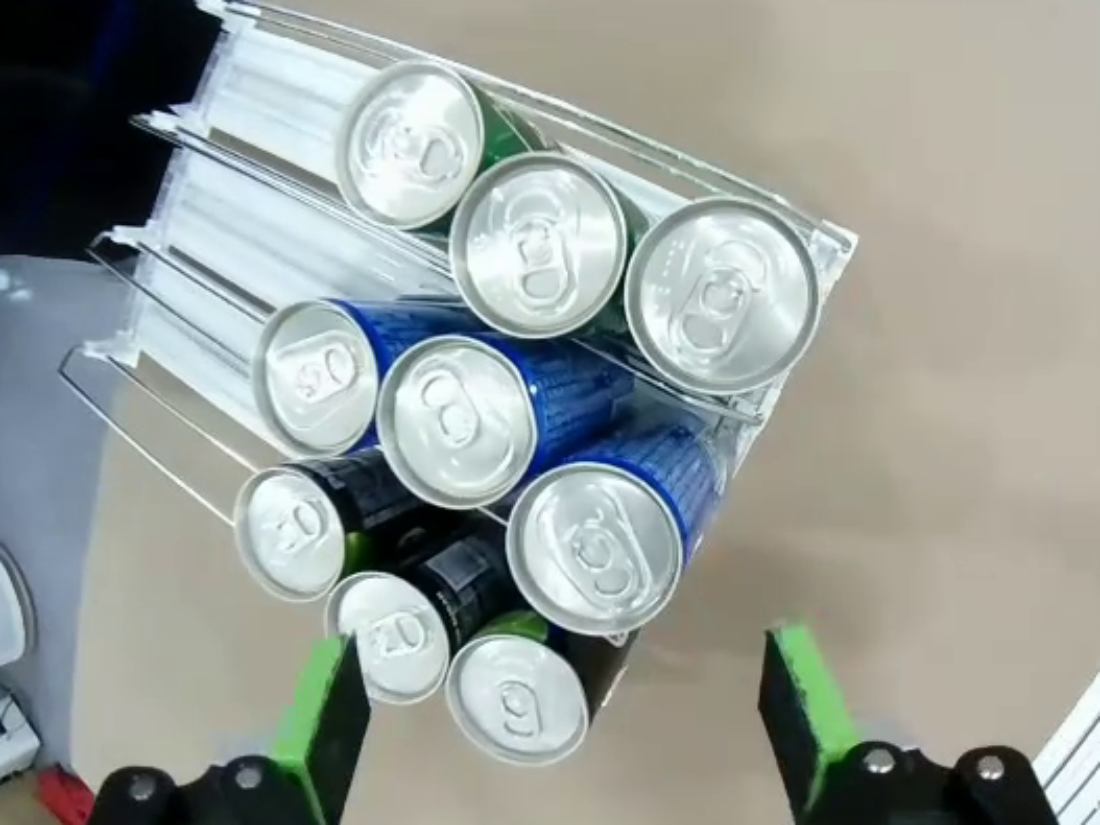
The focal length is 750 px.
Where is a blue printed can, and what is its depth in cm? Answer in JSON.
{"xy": [481, 414], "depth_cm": 21.7}
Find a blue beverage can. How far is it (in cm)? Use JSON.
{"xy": [606, 531], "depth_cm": 20.9}
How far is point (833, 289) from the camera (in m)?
0.313
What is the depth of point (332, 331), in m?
0.228
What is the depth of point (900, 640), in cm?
32.2
